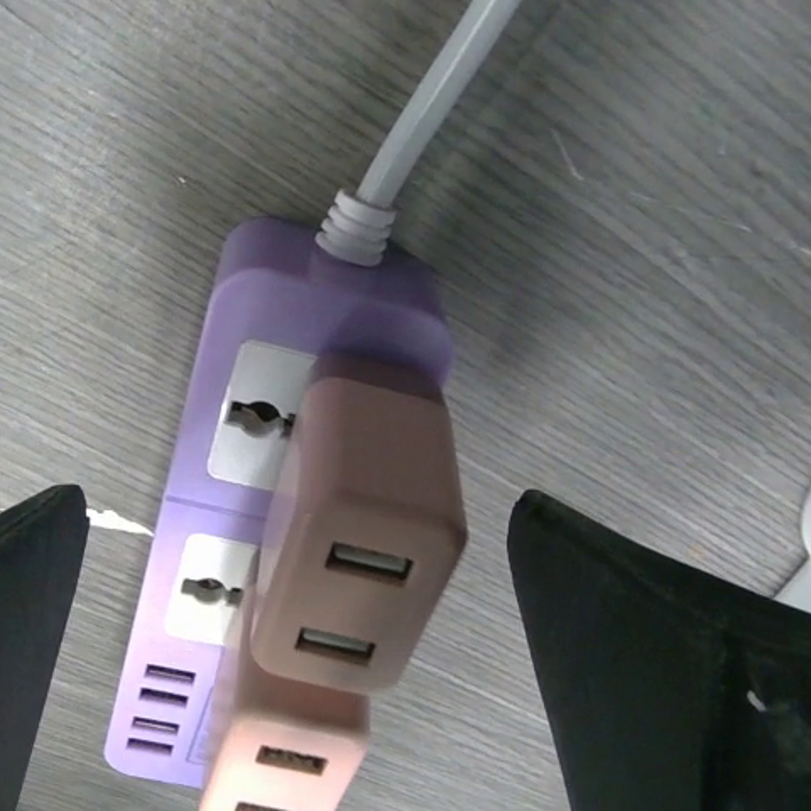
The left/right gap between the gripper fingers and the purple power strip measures 2 mm to the right.
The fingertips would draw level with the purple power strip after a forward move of 20 mm.
